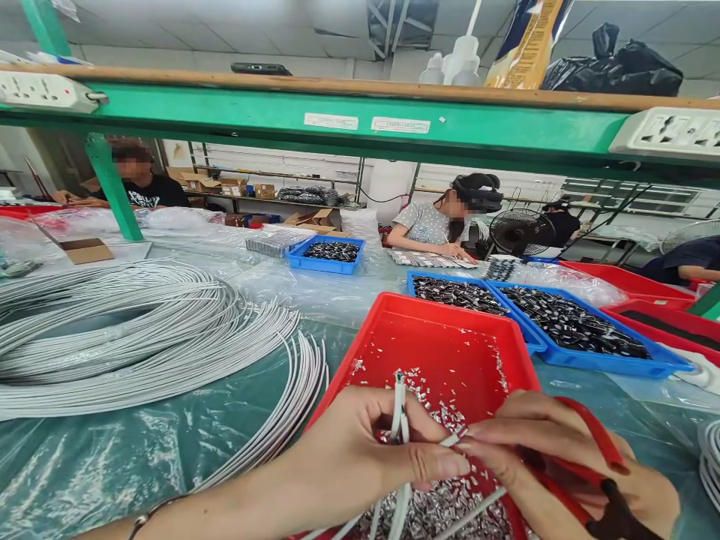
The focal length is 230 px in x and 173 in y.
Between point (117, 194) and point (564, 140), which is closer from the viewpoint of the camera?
point (564, 140)

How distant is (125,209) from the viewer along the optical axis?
0.804 meters

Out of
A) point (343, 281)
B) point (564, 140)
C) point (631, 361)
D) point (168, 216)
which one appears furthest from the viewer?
point (168, 216)

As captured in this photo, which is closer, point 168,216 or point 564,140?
point 564,140

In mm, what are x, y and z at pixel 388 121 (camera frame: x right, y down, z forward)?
(37, -258, 305)

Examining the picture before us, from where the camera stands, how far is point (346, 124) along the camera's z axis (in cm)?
31.1

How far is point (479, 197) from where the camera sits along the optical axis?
91.1cm

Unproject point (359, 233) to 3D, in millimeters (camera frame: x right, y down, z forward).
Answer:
(-9, -500, 2448)

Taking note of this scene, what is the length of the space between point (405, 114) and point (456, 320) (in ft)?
1.469

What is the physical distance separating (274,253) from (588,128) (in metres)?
0.856

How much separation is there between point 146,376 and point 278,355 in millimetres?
177

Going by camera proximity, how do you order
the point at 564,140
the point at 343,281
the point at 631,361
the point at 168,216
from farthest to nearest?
1. the point at 168,216
2. the point at 343,281
3. the point at 631,361
4. the point at 564,140

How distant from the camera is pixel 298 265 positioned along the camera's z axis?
80.4 centimetres

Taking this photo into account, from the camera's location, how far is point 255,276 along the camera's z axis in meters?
0.703

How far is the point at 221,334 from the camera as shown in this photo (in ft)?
1.461

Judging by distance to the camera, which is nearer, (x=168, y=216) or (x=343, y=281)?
(x=343, y=281)

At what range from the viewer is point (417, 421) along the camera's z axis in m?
0.142

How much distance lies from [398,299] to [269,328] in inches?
10.71

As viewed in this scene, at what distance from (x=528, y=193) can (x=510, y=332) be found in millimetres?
3180

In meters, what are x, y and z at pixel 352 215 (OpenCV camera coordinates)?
(-0.085, -0.786, 2.545)

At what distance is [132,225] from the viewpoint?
0.854 m

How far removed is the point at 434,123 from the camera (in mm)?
298

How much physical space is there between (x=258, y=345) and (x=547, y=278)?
2.995 feet
